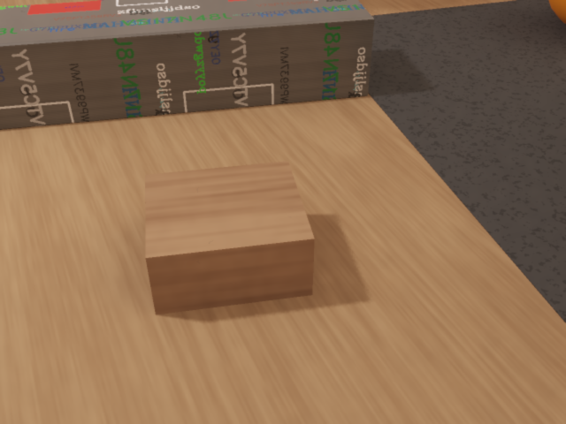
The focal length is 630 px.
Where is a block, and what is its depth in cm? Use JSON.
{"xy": [226, 237], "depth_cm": 17.6}
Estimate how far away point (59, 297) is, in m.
0.188
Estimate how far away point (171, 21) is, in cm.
26.5
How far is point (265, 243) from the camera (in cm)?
17.4
